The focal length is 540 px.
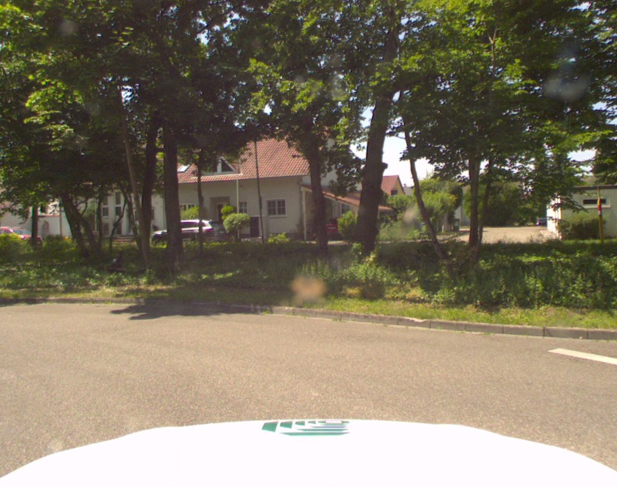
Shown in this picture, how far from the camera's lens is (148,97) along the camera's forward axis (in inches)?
487

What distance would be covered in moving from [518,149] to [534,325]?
3.79 m

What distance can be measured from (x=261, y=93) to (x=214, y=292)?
169 inches

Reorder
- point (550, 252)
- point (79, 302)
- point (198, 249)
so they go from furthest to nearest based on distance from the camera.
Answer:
point (198, 249) → point (550, 252) → point (79, 302)

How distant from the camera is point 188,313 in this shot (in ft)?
32.3

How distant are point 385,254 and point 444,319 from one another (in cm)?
766

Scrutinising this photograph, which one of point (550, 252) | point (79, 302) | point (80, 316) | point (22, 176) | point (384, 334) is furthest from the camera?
point (22, 176)

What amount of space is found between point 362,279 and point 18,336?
5949 mm

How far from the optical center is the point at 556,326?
282 inches

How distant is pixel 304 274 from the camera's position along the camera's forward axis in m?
12.0

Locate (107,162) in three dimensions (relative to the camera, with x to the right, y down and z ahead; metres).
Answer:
(-6.54, -2.58, 17.11)

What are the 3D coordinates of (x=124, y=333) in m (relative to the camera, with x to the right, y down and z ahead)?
(-2.75, 1.31, 8.03)

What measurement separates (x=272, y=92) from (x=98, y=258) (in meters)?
11.2

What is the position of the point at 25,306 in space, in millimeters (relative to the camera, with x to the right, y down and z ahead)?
(-6199, 1342, 11728)

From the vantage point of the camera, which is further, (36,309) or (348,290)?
(36,309)

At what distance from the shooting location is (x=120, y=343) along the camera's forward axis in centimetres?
726

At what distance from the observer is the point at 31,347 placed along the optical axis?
7.20m

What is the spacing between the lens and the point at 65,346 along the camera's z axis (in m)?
7.16

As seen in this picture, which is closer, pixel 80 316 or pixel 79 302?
pixel 80 316

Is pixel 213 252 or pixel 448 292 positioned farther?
pixel 213 252

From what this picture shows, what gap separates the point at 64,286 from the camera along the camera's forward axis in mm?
13602

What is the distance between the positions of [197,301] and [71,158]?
9.38m

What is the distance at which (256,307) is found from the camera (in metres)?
10.0
